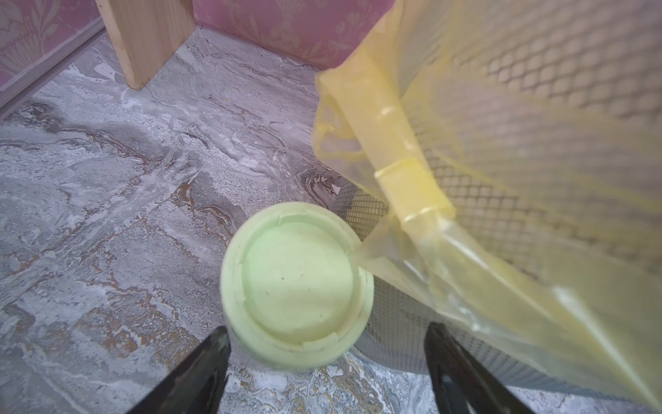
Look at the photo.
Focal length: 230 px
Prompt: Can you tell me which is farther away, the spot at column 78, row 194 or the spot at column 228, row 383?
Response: the spot at column 78, row 194

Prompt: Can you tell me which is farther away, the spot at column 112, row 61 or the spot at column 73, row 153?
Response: the spot at column 112, row 61

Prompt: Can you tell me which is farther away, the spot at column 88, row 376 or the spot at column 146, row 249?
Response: the spot at column 146, row 249

